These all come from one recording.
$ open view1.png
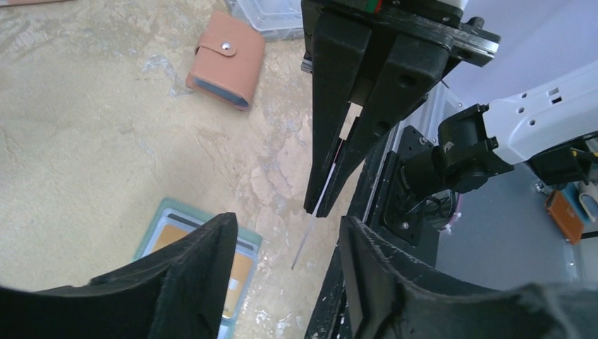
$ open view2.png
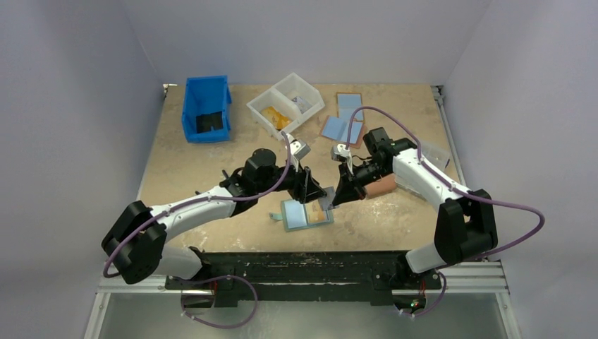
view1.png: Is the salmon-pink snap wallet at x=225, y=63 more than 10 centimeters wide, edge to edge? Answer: No.
